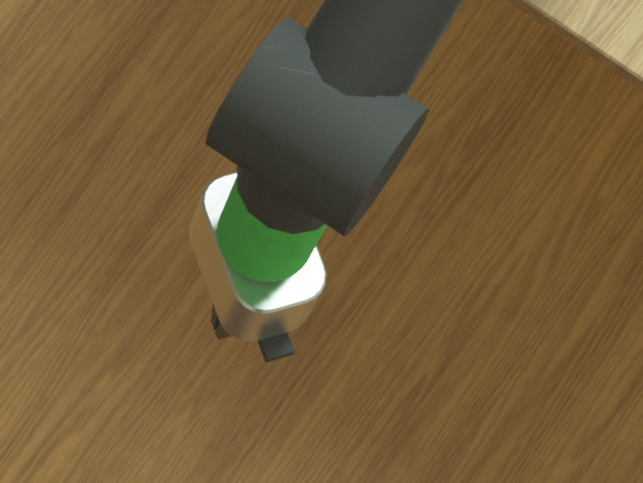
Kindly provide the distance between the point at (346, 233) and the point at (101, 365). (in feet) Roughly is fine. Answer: About 4 feet.
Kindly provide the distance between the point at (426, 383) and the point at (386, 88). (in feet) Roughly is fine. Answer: About 4 feet.
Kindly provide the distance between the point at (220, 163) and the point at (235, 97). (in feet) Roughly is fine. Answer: About 4 feet.
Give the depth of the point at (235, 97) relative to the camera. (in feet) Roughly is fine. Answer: About 4 feet.
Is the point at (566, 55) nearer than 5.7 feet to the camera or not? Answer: No.
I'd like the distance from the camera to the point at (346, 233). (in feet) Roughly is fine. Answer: About 4 feet.
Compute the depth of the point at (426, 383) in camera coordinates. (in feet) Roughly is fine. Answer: About 8 feet.
